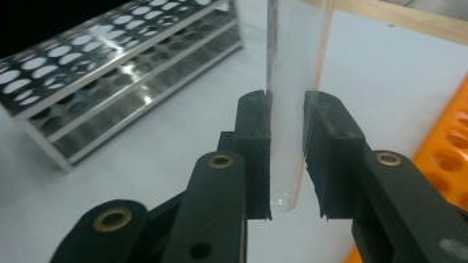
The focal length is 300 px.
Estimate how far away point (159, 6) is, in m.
0.324
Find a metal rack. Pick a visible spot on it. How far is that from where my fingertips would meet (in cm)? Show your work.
Where the fingertips would meet: at (288, 136), depth: about 11.2 cm
Metal rack: at (75, 87), depth: about 24.0 cm
Forward = object depth - fingertip depth = 24.0 - 11.2 = 12.8 cm
Right of the fingertips: about -16.5 cm
Down from the fingertips: about -3.3 cm
Total distance = sqrt(forward^2 + right^2 + down^2) = sqrt(12.8^2 + (-16.5)^2 + (-3.3)^2) = 21.1 cm
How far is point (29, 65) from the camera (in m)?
0.262
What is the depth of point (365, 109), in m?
0.289
